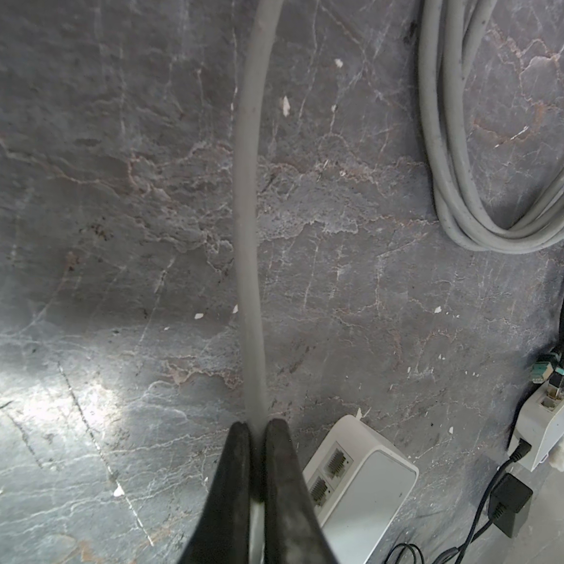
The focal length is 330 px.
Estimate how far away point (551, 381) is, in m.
0.32
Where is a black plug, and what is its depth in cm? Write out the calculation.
Pixel: (509, 498)
Endpoints: (495, 525), (523, 483)
Size in pixels = sqrt((523 - 495)^2 + (525 - 483)^2) = 50 px
True size: about 5.3 cm
Depth = focal length * true size / size in pixels = 330 * 5.3 / 50 = 35.0 cm
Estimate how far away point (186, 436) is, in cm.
13.0
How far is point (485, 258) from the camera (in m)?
0.21
